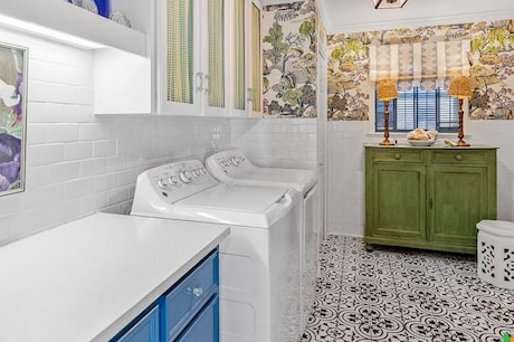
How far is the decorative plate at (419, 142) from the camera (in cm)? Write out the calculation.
Endpoints: (406, 141), (435, 141)
Real size: about 28.2 cm
Size in pixels = 435 - 406 = 29 px
Focal length: about 370 px
Distance = focal length * real size / size in pixels = 370 * 28.2 / 29 = 359.8 cm
